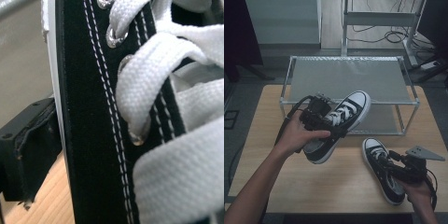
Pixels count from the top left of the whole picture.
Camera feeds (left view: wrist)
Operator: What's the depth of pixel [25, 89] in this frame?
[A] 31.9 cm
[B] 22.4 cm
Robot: A
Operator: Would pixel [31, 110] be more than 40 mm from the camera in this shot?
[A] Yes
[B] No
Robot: A
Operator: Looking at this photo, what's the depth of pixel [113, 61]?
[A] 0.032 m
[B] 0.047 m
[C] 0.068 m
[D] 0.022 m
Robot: C
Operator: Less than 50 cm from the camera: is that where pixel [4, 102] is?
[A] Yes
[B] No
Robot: A
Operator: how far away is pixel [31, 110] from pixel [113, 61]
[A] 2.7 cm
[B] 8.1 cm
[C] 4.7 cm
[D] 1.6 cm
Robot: C
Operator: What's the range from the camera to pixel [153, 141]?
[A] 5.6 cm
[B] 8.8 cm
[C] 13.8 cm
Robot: A
